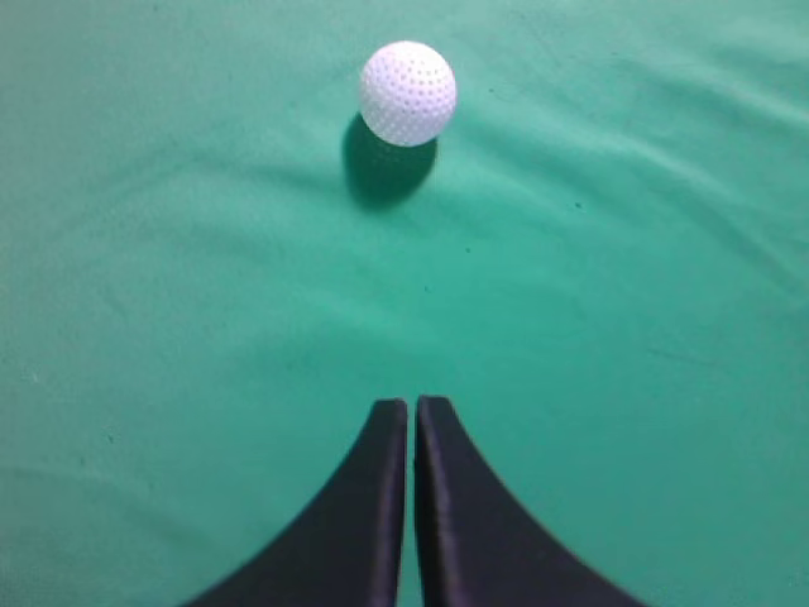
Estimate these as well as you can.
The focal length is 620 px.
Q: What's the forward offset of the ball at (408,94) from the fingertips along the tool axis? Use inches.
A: 5.8
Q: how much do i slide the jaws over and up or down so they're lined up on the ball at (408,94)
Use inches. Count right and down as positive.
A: (-0.1, -2.1)
